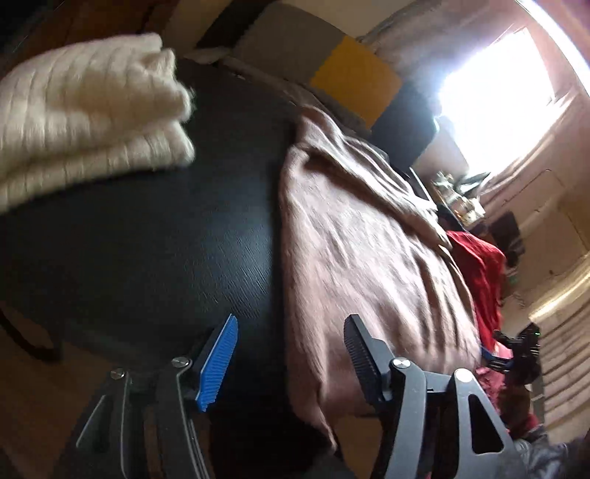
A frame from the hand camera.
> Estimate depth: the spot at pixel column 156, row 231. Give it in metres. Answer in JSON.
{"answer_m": 0.123}
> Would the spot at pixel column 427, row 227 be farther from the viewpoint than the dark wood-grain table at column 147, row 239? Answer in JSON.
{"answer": true}
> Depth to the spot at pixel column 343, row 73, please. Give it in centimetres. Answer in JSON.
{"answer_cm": 76.6}
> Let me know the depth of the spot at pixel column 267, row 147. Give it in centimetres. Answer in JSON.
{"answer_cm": 25.5}
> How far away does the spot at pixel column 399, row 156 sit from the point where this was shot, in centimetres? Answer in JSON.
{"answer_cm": 107.2}
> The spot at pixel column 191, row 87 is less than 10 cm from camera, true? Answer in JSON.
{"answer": false}
